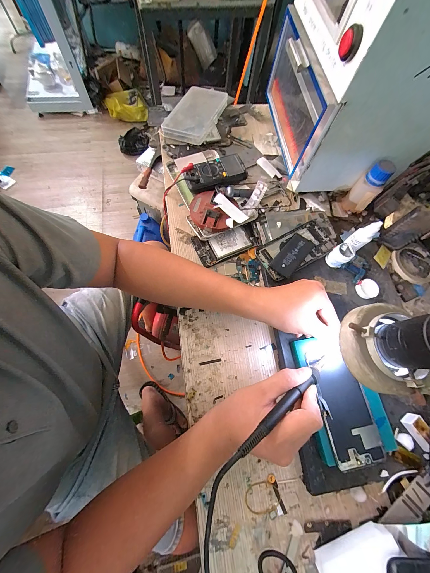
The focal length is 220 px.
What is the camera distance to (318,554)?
0.897 feet

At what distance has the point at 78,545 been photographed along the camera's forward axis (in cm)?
24.9

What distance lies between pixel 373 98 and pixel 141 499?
61.0cm

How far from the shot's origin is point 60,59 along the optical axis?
1432mm

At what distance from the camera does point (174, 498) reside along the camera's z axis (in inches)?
9.87

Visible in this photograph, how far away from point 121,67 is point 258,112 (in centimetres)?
199.3

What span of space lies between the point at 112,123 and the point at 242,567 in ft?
6.84

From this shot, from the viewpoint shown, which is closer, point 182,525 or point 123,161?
point 182,525

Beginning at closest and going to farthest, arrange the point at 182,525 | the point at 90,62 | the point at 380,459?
1. the point at 380,459
2. the point at 182,525
3. the point at 90,62

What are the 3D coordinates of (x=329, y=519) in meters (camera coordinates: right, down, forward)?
(0.157, 0.319, 0.295)

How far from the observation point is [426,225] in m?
0.34

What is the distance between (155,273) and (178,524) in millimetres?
570

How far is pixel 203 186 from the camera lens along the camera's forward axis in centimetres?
43.9

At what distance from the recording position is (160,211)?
3.134 ft

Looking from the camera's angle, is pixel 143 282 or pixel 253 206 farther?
pixel 253 206

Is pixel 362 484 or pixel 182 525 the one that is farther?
pixel 182 525

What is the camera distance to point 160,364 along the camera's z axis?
1.03 m

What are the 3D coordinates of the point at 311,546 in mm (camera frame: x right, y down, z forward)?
(128, 345, 286)

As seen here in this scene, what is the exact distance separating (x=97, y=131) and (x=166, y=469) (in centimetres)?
191.4

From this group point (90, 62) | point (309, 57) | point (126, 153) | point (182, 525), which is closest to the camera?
point (309, 57)

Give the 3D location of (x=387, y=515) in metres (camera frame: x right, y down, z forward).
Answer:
(0.234, 0.310, 0.292)

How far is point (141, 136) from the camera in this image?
140.9 centimetres

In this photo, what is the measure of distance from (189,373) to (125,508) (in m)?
0.17
